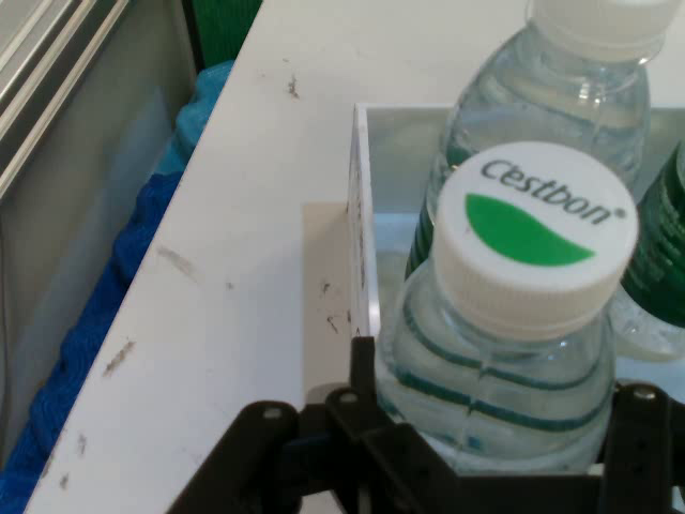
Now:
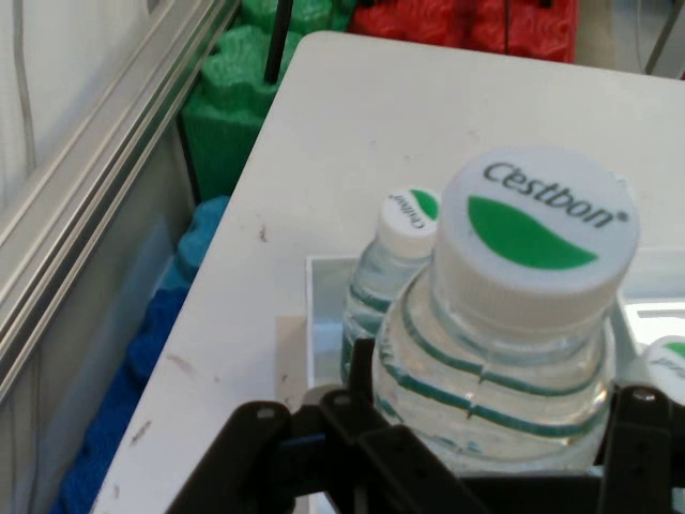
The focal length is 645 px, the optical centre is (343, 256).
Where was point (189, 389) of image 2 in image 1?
[190, 298]
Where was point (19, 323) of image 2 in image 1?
out of view
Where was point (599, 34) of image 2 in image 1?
out of view
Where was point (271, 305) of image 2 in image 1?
[305, 186]
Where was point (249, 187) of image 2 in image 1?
[273, 24]
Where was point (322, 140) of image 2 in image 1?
out of view
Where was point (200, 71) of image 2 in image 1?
out of view
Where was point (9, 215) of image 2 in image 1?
out of view
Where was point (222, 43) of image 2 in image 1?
out of view
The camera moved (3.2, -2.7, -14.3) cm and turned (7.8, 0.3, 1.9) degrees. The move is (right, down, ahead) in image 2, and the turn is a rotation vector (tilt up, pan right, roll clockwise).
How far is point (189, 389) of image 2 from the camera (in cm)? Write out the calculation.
In image 1: (190, 298)
Lens distortion: small
Without the rotation = (190, 298) rotated by (-7.8, -0.3, -1.9) degrees = (186, 393)
Parallax in y = 393 − 389 = 4 px, too small to triangulate
Depth by eye ≈ 44.5 cm
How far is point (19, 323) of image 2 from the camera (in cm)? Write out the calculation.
In image 1: out of view, so can't triangulate
Depth by eye ≈ 50.2 cm
